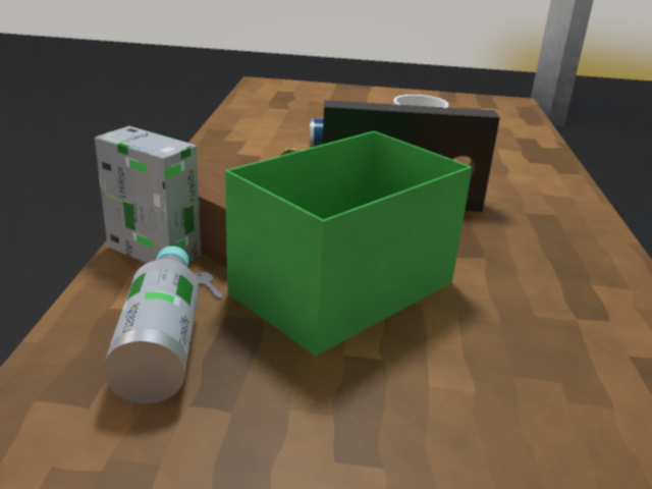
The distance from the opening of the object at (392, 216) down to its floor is 127mm.
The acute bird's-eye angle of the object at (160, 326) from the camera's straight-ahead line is 6 deg.
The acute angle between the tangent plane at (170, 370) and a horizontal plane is 90 deg.
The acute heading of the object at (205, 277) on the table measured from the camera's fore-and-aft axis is 36 deg.
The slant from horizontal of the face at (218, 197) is 0 deg.
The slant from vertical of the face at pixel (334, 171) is 0 deg.
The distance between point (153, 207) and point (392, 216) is 242mm.
